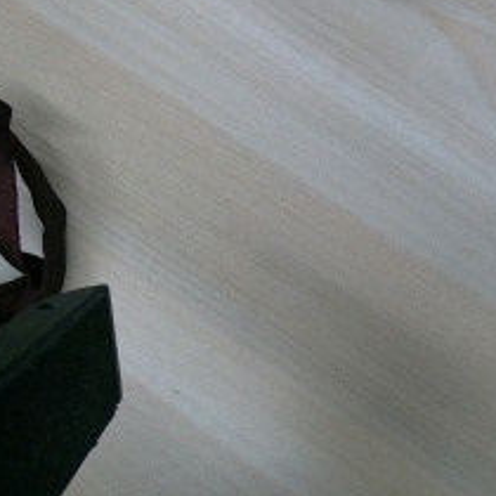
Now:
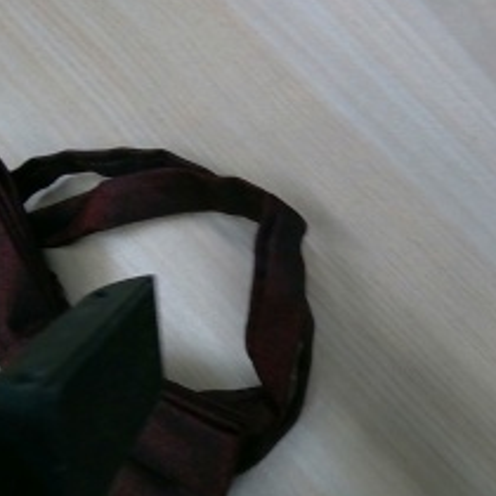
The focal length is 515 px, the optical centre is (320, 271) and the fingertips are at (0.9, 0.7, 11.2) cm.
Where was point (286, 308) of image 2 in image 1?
out of view
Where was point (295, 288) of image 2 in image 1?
[1, 156]
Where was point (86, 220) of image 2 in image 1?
out of view
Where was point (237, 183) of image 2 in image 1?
out of view
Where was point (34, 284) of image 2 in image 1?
out of view
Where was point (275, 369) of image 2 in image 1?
[3, 235]
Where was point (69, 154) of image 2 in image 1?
out of view
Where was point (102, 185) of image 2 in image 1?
out of view
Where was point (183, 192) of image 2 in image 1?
out of view
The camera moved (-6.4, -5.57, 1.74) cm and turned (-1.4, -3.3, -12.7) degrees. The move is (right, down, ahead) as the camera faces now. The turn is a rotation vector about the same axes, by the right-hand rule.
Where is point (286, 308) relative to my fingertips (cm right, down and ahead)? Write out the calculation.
In image 1: out of view, so can't triangulate
Depth ≈ 13.4 cm
Right of the camera = (x - centre x) * depth / focal length = (286 - 320) * 13.4 / 515 = -0.9 cm
Down from the camera = (y - centre y) * depth / focal length = (308 - 271) * 13.4 / 515 = 1.0 cm
Offset = (right, down, depth) - fingertips = (-0.9, 1.0, 13.4) - (0.9, 0.7, 11.2) = (-1.8, 0.3, 2.2) cm
Between the fingers? no
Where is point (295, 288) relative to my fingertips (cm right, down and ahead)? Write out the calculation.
In image 1: (1, 156)
Lens distortion: small
Corrected for the turn = (1, 156) rotated by (1.4, 3.3, 12.7) degrees = (71, 84)
Parallax in x = 71 - 295 = -224 px
Pixels from centre = 71 - 320 = -249 px
Depth = (focal length * move right - pixels from centre * move ahead) / parallax = (515 * (-6.4) - (-249) * 1.74) / (-224) = (-3296 - (-433.26)) / (-224) = -2862.74 / (-224) = 12.8 cm
Right of the camera = (x - centre x) * depth / focal length = (295 - 320) * 12.8 / 515 = -0.6 cm
Down from the camera = (y - centre y) * depth / focal length = (288 - 271) * 12.8 / 515 = 0.4 cm
Offset = (right, down, depth) - fingertips = (-0.6, 0.4, 12.8) - (0.9, 0.7, 11.2) = (-1.5, -0.3, 1.6) cm
Between the fingers? no
